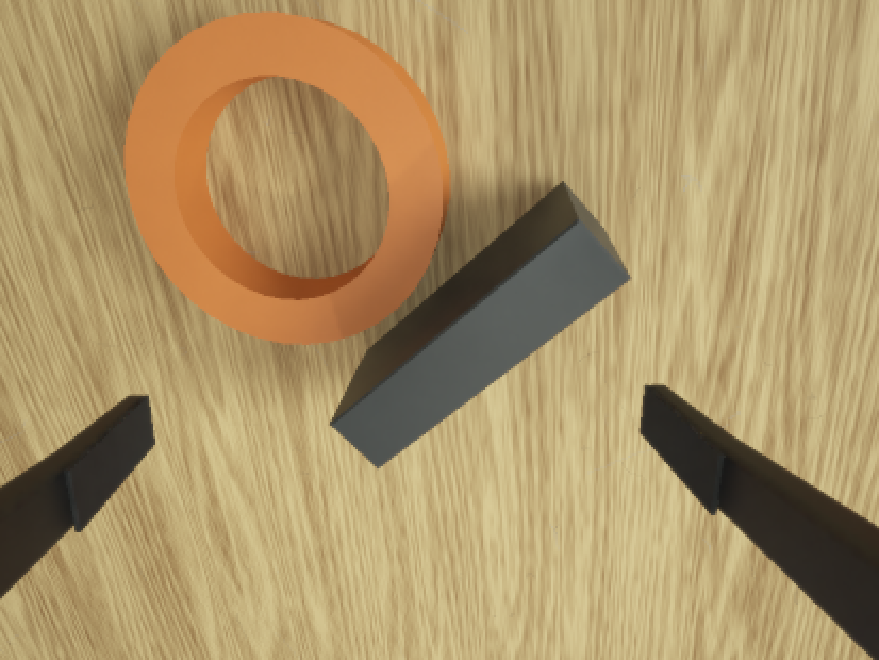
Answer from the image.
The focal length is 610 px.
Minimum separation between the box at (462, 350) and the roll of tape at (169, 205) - 0.8 cm
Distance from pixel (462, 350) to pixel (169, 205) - 11.7 cm
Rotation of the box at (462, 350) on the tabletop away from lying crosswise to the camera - 44 deg
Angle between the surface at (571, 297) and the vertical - 90 deg
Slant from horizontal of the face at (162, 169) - 2 deg
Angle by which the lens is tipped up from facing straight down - 25 deg
